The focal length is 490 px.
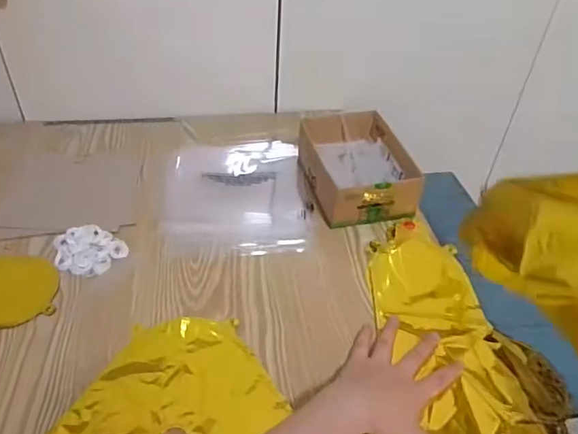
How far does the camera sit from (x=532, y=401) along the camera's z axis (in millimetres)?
526

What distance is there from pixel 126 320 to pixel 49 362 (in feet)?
0.295

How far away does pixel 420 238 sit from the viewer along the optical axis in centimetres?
66.8

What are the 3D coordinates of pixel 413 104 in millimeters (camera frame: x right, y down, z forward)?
(242, -225, 1005)

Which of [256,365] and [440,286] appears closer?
[256,365]

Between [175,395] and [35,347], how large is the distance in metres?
0.167

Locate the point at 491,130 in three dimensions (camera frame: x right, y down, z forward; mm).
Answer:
(397, -173, 1029)

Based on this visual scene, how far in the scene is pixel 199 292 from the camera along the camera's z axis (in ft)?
1.934

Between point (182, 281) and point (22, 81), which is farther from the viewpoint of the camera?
point (22, 81)

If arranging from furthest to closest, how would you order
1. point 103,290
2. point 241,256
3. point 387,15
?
point 387,15 > point 241,256 > point 103,290

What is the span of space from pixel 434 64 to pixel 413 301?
0.545 meters

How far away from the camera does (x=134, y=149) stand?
79.5cm

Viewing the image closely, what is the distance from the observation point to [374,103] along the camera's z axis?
0.996 meters

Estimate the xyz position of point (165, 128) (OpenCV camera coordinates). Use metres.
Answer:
(-0.219, -0.156, 0.840)

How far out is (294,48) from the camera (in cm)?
86.7

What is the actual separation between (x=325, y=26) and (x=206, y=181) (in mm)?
365

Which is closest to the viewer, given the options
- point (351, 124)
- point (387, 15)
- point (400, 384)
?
point (400, 384)

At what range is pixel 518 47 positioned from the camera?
932 mm

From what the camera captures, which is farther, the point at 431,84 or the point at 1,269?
the point at 431,84

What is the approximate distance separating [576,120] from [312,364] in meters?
0.848

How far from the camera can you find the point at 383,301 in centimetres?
59.6

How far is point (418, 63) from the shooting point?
37.74 inches

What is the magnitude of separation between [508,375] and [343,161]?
1.172 ft
